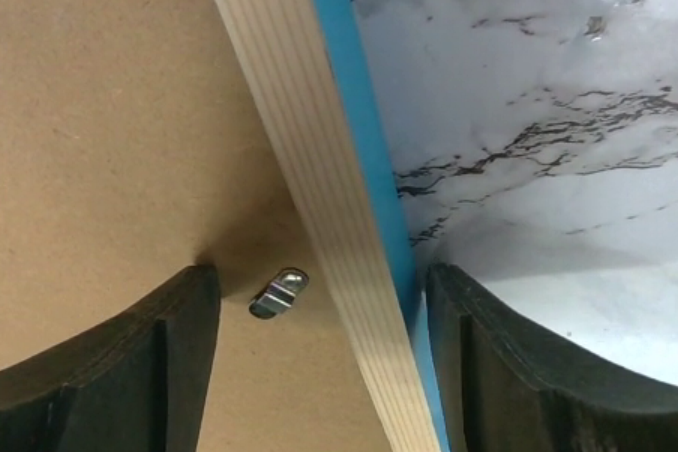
The metal clip at column 288, row 284 sits 9 millimetres from the gripper's fingertips.
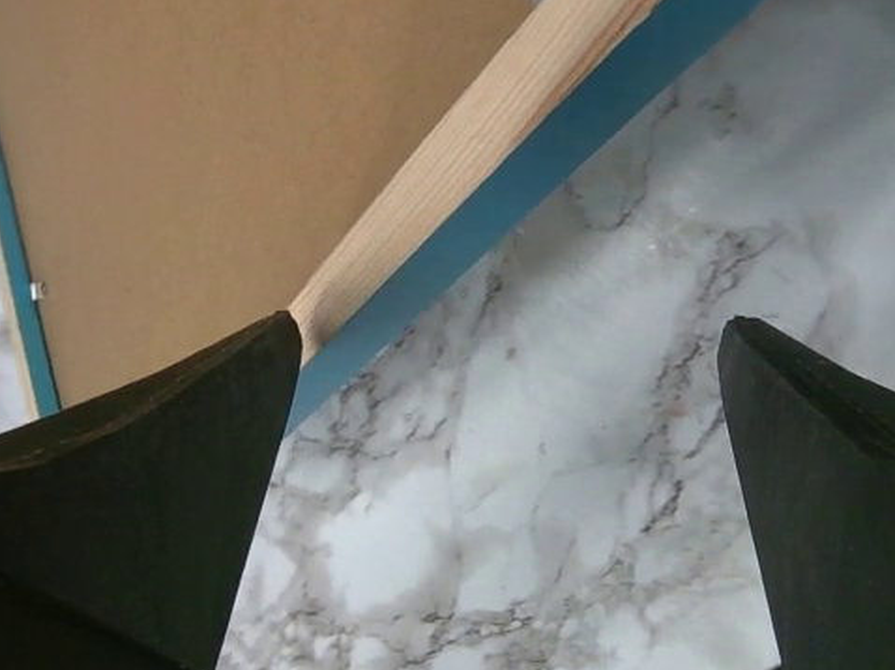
The blue strip at column 474, row 227 sits 30 millimetres from the gripper's fingertips.
